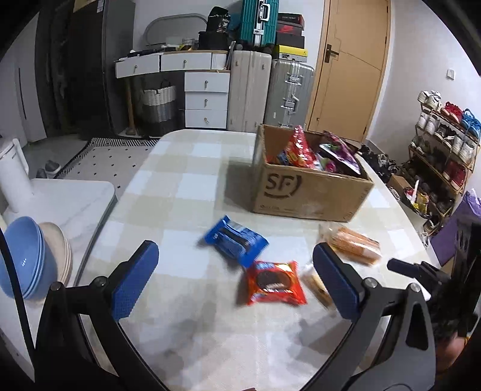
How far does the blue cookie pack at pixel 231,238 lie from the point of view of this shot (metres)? approximately 0.273 m
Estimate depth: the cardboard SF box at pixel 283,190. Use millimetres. approximately 316 mm
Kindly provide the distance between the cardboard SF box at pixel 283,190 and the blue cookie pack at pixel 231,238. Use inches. approximately 4.8 in
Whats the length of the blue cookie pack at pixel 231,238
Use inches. approximately 3.3 in
